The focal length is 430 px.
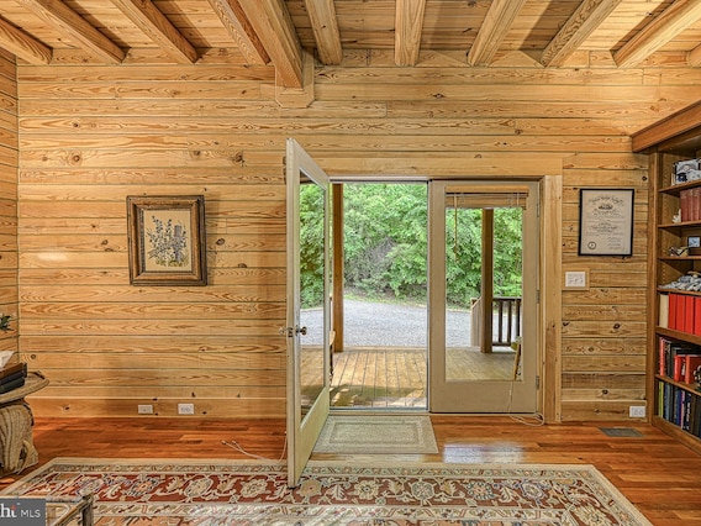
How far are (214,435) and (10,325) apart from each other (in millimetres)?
1907

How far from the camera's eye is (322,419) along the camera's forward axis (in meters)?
3.34

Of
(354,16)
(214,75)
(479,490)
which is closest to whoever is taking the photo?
(479,490)

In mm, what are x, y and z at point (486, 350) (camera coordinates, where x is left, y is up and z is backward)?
(-1176, -750, -3707)

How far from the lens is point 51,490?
8.23 ft

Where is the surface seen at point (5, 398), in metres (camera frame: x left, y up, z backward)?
(2.01, -0.79, -2.54)

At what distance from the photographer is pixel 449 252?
3602mm

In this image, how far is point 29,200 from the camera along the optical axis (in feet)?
11.7

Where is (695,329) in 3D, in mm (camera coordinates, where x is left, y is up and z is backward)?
(-2427, -464, -3009)

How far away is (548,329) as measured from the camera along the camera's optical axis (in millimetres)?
3464

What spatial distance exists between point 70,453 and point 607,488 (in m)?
3.43

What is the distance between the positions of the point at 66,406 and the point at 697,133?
5213mm

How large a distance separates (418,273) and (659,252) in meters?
5.68

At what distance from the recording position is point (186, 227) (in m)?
3.53

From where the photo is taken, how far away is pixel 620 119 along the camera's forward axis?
11.3 feet

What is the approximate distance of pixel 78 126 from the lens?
11.7 feet

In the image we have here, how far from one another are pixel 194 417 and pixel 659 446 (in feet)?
11.6

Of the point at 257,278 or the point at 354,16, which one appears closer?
the point at 354,16

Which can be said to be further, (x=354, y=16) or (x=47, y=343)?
(x=47, y=343)

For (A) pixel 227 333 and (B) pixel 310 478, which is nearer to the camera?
(B) pixel 310 478

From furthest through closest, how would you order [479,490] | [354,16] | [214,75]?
1. [214,75]
2. [354,16]
3. [479,490]

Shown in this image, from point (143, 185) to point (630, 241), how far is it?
3.98 meters

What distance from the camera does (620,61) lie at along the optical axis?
132 inches
